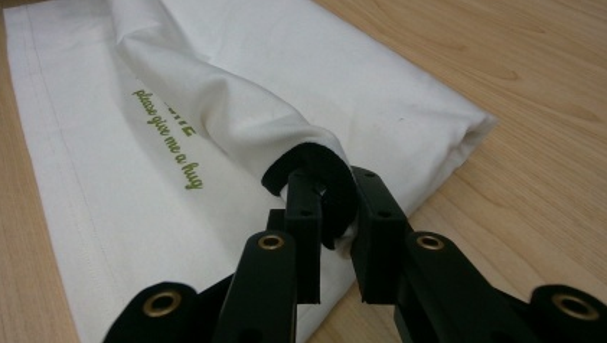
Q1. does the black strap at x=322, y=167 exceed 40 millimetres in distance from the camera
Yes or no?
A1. yes

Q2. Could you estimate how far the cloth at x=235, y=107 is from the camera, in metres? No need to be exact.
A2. Its depth is about 0.15 metres.

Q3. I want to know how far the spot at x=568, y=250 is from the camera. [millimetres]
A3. Looks like 138 millimetres.

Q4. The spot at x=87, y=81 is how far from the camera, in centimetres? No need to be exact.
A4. Roughly 22 centimetres from the viewpoint.

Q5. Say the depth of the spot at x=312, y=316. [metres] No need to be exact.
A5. Roughly 0.11 metres from the viewpoint.

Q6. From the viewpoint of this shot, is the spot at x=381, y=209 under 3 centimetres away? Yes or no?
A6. no

